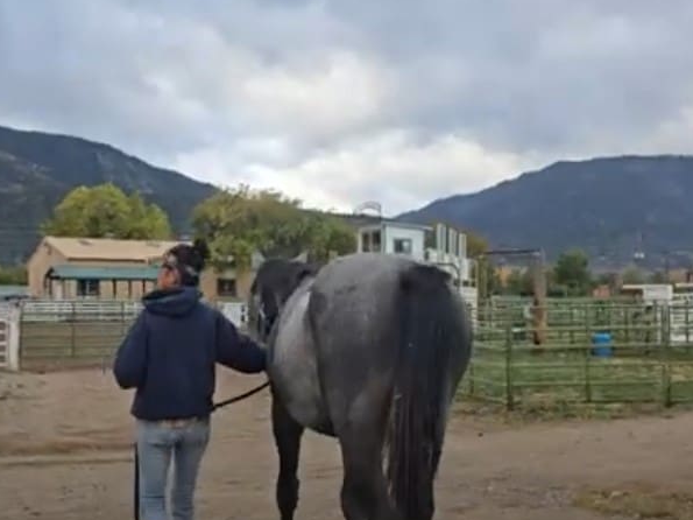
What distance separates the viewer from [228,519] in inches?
252

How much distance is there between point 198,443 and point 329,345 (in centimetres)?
66

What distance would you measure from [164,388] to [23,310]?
71.4ft

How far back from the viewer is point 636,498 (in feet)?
23.0

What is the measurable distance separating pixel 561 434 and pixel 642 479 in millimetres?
3017

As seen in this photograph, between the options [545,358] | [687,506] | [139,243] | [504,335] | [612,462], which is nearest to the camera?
[687,506]

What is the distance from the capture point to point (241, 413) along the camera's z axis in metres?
12.8

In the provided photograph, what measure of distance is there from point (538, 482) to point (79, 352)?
1353 centimetres

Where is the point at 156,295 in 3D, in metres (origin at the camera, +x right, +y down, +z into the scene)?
(-0.76, 0.14, 4.09)

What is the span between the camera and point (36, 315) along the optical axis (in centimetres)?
2699

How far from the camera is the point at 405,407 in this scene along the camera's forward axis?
152 inches

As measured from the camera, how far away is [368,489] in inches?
156

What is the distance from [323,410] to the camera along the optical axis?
14.2 feet

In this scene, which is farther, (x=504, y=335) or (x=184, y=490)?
(x=504, y=335)

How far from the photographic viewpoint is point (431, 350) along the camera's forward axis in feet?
12.9

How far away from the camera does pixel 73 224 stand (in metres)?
72.8

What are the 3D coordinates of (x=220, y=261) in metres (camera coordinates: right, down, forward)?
(-6.42, 0.09, 52.56)

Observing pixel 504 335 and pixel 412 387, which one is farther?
pixel 504 335

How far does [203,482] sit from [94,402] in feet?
17.8

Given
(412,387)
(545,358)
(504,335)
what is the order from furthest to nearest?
(545,358) → (504,335) → (412,387)

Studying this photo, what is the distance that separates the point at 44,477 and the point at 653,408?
7.62 meters

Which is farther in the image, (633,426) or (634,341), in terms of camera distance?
(634,341)

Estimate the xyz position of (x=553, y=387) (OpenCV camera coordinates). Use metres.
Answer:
(2.69, 1.66, 13.67)
